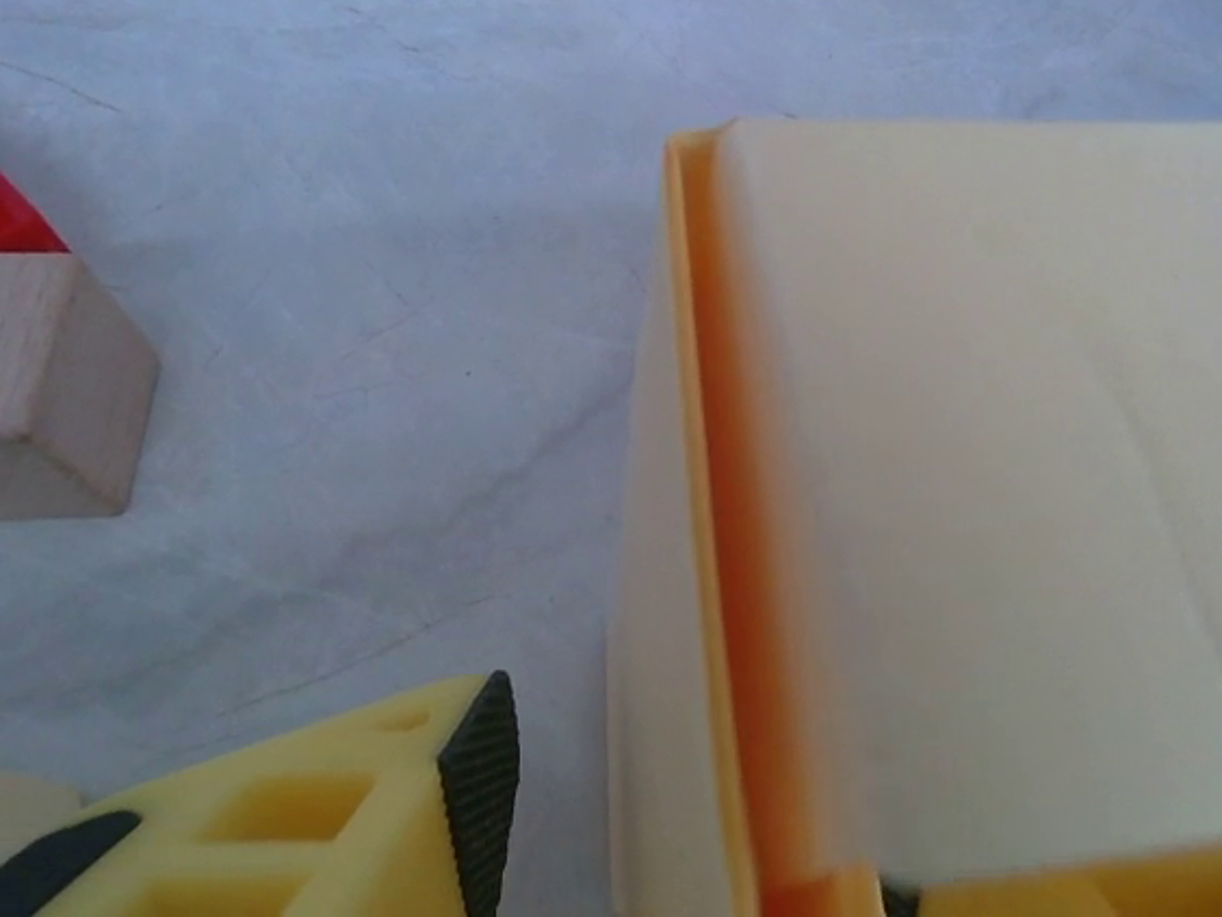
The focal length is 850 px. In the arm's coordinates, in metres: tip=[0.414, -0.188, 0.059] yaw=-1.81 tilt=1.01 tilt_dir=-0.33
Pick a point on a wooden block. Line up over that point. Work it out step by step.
Wooden block: at (61, 386)
Going straight down, the gripper lands at: (656, 763)
Gap right in the picture ≈ -0.086 m
Gap up in the picture ≈ 0.045 m
Picture right, in the arm's axes = (cos(yaw), sin(yaw)) = (cos(-1.81), sin(-1.81)) = (-0.237, -0.972)
Picture up, in the arm's axes = (-sin(yaw), cos(yaw)) = (0.972, -0.237)
Move = gap right * picture right + gap up * picture up = -0.086 * (-0.237, -0.972) + 0.045 * (0.972, -0.237) = (0.064, 0.073) m
Target = tip + move = (0.414, -0.188) + (0.064, 0.073) = (0.478, -0.115) m
Length of the move = sqrt(0.064^2 + 0.073^2) = 0.097 m
Lined up before the move (within 0.02 m)? 0.097 >= 0.02, so no
